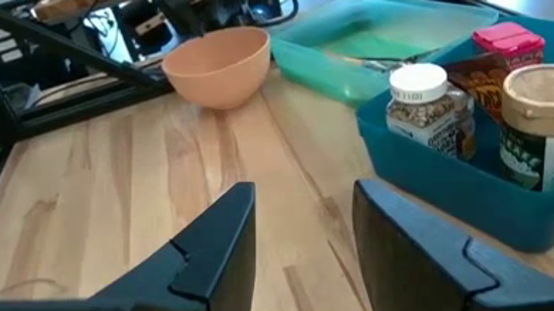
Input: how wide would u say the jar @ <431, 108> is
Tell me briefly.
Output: Best guess: 70 mm.
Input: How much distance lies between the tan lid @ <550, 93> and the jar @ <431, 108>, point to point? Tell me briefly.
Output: They're about 82 mm apart.
